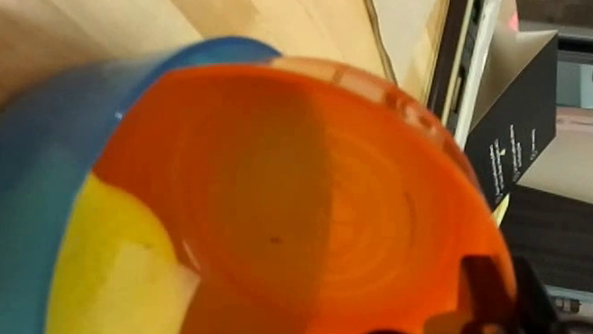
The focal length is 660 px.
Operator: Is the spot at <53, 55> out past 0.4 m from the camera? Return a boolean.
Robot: false
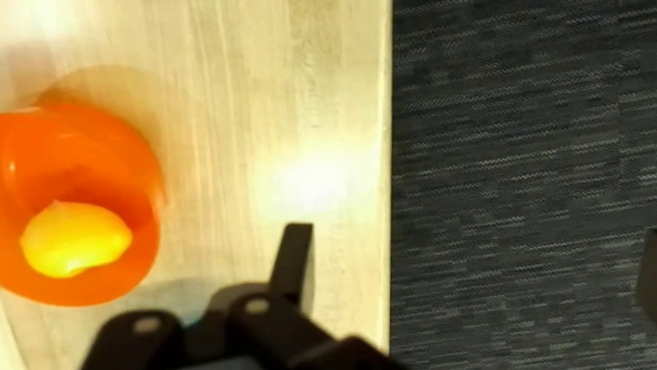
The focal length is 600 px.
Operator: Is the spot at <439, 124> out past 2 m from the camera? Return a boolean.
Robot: false
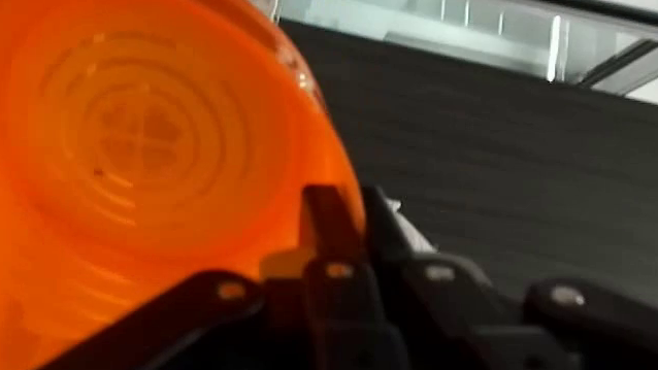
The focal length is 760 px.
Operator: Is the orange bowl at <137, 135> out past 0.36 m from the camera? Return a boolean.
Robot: false
